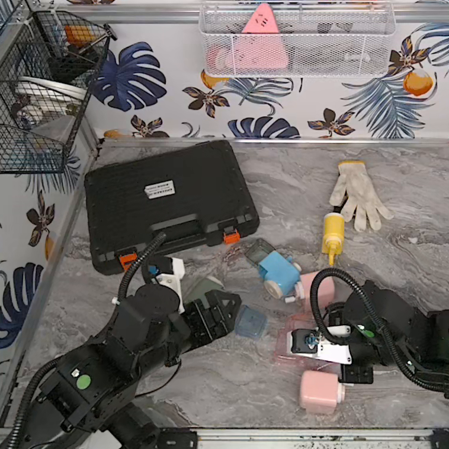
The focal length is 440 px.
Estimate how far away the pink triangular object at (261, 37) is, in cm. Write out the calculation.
Physical size ≈ 12.8 cm
Edge pixels: (261, 5), (261, 69)
Size in pixels = 69 - 5 = 64 px
Distance from the camera = focal length × physical size / size in pixels = 440 × 12.8 / 64 = 88.0 cm
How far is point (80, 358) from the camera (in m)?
0.519
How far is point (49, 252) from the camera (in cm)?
106.2
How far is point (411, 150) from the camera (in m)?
1.234
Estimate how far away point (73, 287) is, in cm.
97.6
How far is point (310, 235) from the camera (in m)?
1.050
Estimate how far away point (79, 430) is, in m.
0.483
